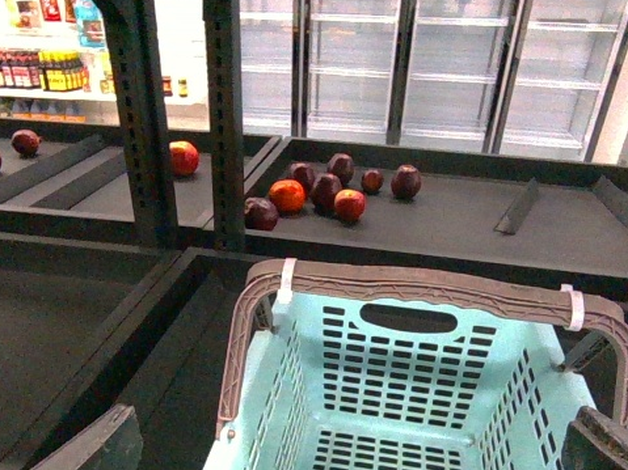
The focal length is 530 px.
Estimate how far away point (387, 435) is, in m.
0.643
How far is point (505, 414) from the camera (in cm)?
55.9
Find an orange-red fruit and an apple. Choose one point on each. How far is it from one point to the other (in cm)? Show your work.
Orange-red fruit: pixel (289, 194), depth ~ 123.5 cm
Apple: pixel (325, 187), depth ~ 125.4 cm
Gap across the image ~ 9.0 cm
Depth gap = 125.4 - 123.5 = 1.9 cm
Total distance = sqrt(gap across the image**2 + depth gap**2) = sqrt(9.0**2 + 1.9**2) = 9.2 cm
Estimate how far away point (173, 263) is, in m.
0.913
